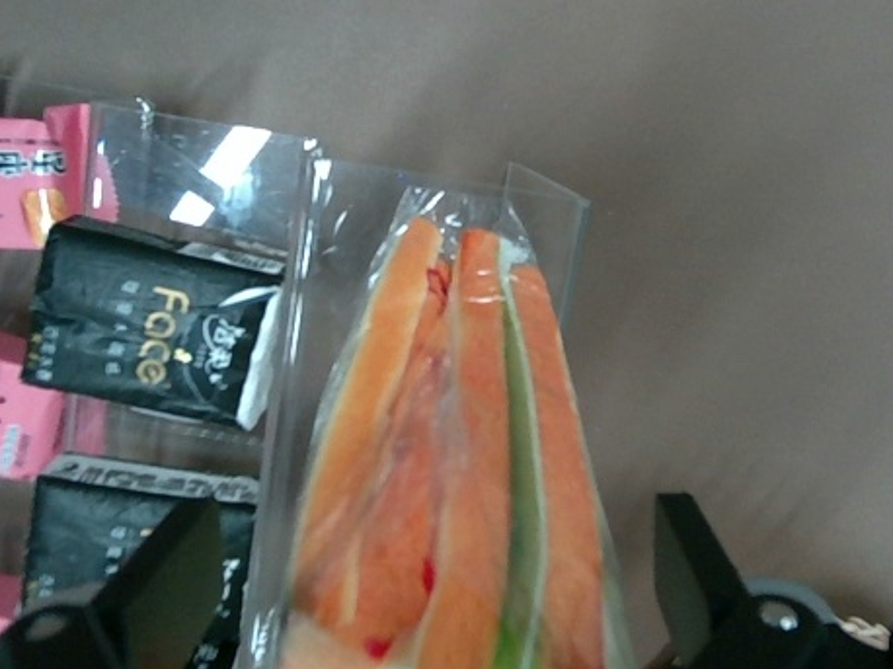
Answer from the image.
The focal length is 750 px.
* **alignment offset from the gripper axis to the black Face boxes at pixel x=153, y=340 (inches):** left: 3.8, then up: 0.5
* **the black Face boxes at pixel x=153, y=340 distance from lens (inches):** 9.2
